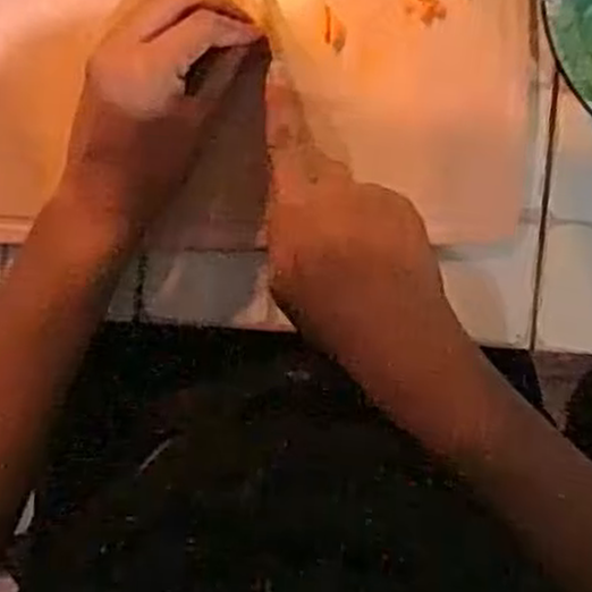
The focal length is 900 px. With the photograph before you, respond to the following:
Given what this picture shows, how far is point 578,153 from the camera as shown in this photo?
563 millimetres

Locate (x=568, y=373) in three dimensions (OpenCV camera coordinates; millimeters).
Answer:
(271, 76, 885)

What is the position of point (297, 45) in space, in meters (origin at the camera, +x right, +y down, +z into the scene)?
(0.001, -0.154, 0.541)

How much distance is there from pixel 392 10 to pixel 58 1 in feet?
0.666

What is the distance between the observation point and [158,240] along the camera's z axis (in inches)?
21.82

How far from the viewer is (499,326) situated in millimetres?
572

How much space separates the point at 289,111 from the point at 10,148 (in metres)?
0.176

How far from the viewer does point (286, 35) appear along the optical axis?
540 mm

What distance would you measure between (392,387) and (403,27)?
0.230 metres

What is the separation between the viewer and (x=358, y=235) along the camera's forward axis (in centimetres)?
45.8

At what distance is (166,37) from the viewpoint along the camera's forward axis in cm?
47.3

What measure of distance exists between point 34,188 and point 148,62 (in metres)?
0.127

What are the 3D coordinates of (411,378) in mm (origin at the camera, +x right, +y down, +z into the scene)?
(58, 41, 451)

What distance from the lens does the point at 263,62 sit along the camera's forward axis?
52.1 cm

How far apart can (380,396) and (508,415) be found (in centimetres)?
6.5

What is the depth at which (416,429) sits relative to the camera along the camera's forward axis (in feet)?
1.469

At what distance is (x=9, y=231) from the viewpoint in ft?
1.805
